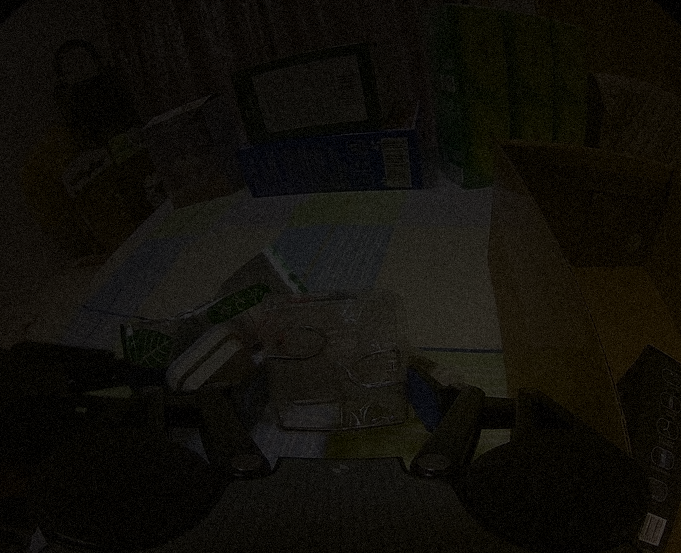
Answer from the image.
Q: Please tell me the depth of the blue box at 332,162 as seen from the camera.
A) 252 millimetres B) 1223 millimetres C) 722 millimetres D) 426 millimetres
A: D
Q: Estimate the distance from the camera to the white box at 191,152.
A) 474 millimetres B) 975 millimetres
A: A
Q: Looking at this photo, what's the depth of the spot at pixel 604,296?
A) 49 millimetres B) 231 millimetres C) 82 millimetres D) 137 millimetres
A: B
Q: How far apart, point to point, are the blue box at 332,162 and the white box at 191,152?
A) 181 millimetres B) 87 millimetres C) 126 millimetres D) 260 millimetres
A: D
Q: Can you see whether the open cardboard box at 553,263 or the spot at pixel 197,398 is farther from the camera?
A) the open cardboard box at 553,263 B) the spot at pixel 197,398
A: A
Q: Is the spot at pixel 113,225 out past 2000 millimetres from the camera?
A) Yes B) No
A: B
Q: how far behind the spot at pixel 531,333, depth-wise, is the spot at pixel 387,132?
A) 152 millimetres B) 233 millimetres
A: B
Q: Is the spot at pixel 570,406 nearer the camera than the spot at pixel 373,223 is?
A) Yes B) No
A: A
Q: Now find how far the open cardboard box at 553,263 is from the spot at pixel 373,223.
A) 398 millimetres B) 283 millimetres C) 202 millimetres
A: B
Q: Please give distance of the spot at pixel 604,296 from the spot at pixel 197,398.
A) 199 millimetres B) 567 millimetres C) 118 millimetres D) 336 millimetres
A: D
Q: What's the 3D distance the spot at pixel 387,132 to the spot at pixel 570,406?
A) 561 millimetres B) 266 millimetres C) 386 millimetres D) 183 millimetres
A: C
